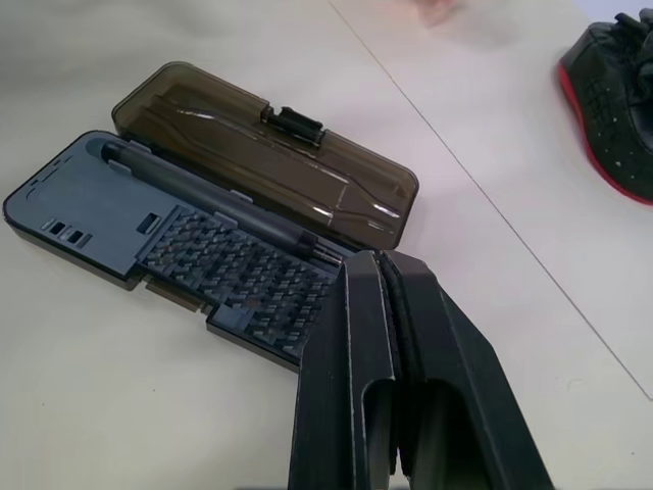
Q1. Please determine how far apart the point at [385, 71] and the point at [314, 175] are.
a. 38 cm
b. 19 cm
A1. b

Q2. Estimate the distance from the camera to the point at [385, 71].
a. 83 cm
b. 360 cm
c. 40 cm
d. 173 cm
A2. c

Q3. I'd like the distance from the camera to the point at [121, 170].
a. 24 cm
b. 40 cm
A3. a

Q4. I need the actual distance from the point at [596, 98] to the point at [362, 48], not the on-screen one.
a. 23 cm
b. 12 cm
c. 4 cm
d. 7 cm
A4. a

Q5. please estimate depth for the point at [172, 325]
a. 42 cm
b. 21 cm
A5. b

